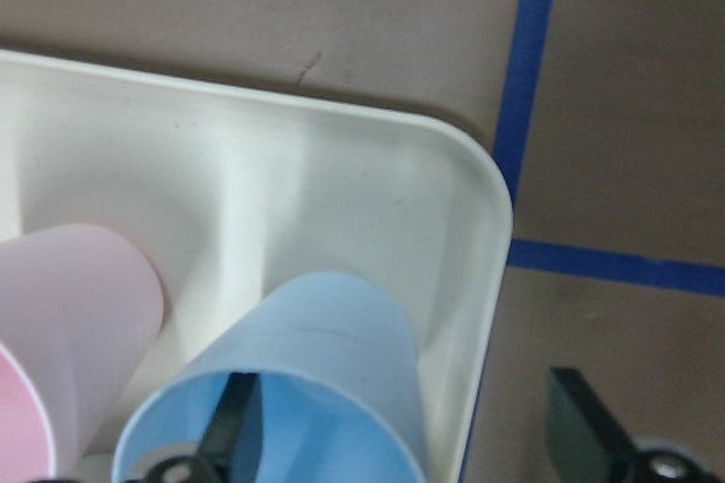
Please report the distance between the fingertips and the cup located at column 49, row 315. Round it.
10 cm.
